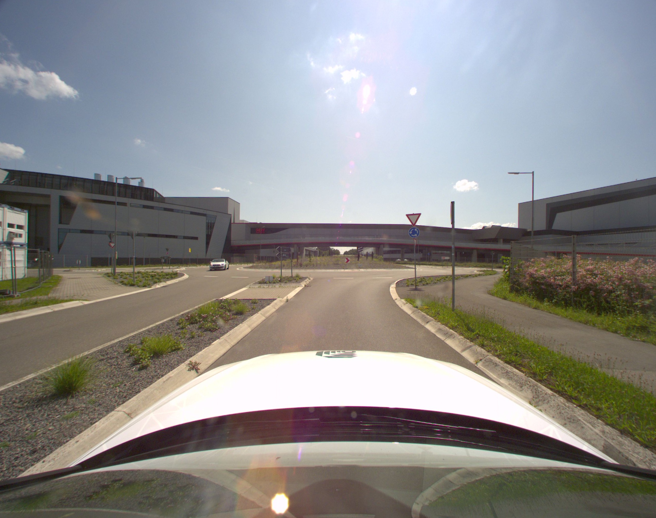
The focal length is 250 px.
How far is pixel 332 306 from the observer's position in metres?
7.52

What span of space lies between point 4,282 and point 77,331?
2125 cm

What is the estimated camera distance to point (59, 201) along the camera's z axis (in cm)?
4592

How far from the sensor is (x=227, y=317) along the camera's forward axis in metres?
5.54

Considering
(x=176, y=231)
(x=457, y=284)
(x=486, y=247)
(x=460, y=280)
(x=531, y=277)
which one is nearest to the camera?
(x=531, y=277)

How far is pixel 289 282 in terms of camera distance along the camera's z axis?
14.3 m

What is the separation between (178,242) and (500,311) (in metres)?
65.9

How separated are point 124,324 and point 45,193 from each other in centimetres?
6317

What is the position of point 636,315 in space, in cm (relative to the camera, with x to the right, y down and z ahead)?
(641, 121, 518)

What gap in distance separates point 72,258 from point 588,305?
69.3 metres

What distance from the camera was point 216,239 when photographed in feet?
216

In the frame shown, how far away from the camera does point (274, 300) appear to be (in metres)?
8.00

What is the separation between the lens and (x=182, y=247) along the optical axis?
193 ft

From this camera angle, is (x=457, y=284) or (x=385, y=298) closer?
(x=385, y=298)

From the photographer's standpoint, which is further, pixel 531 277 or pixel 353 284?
pixel 353 284

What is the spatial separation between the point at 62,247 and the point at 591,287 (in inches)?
2751

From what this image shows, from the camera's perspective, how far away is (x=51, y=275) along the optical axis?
63.3 ft

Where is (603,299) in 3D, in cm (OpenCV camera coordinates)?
(700, 106, 635)

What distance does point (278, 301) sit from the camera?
8.04m

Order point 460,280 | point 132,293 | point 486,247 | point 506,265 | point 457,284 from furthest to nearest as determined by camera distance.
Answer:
point 486,247
point 460,280
point 457,284
point 132,293
point 506,265

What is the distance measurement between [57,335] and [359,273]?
18338 millimetres

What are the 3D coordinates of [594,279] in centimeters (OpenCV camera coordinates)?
(707, 60, 663)

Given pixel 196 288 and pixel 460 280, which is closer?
pixel 196 288
